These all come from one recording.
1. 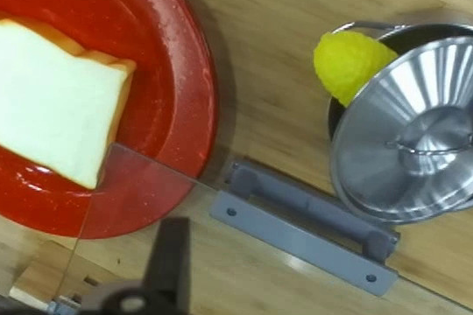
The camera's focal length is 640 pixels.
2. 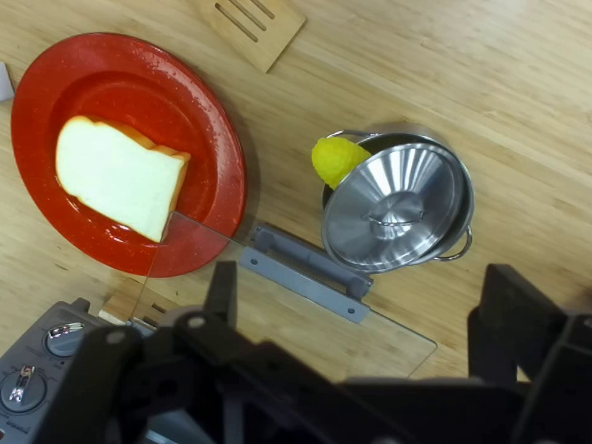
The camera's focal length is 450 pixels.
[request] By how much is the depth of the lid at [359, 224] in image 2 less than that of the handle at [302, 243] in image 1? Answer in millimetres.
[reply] 73 mm
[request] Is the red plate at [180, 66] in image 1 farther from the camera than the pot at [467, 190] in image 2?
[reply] yep
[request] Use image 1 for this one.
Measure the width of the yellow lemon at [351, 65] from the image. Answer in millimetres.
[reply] 35 mm
